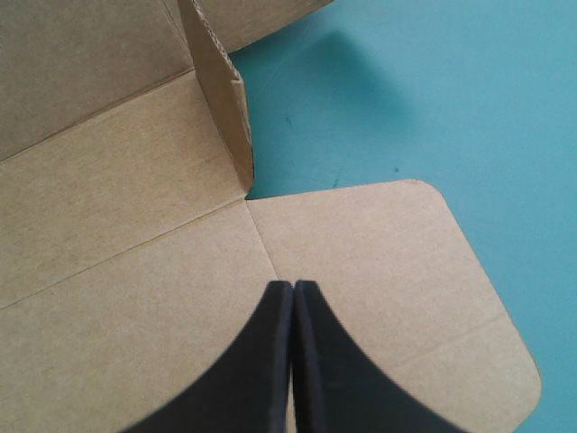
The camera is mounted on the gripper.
- Please determine how far apart pixel (150,296) and pixel (32,188) are. (Unit: centimeters) A rough figure will do.
= 11
- How much distance separates the camera from pixel (309,392) (centimeters)? A rough figure will do.
= 7
- How far away does pixel (353,388) sit from the point where this was shot (centimeters)? A rough figure will do.
= 7
- Range to pixel (150,296) (centimeters)? A rough figure will do.
= 25
- What distance separates pixel (536,374) from the camera (centimeters)? A rough figure will do.
= 22
